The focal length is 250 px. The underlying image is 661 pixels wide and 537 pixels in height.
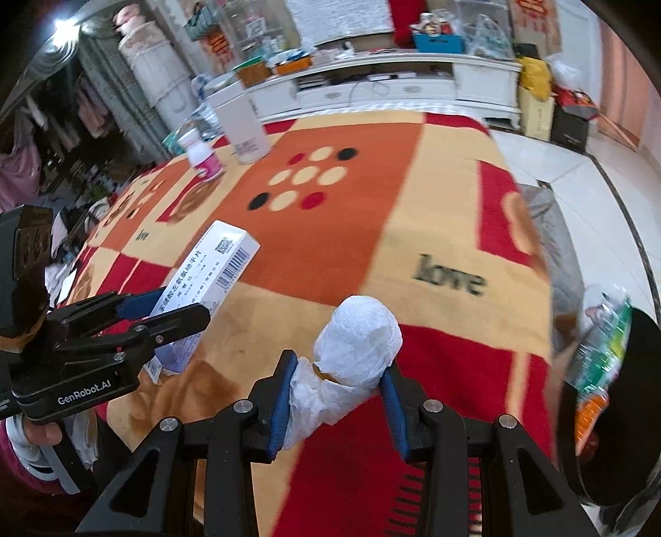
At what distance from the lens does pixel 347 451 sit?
0.140 metres

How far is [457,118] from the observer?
1.006 ft

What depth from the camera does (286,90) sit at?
1370 millimetres

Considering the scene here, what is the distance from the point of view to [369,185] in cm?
26.0

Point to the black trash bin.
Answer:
[620, 413]

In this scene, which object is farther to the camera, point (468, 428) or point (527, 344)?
point (527, 344)

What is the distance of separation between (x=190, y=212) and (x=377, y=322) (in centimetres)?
39.7

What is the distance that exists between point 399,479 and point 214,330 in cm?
19.6

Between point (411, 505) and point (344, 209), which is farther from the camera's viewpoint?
point (344, 209)

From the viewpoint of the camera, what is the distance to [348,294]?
19.9 cm

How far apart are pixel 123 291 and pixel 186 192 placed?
22.9 cm

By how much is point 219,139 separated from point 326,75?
1374 mm

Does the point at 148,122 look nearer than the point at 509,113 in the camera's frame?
No

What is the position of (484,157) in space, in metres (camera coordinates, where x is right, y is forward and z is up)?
(0.192, 0.246, 0.172)

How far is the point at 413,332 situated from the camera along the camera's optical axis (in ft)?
0.554

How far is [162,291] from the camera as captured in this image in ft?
0.526

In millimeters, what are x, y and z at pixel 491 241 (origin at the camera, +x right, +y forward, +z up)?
(138, 187, 45)

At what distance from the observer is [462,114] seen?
314 millimetres
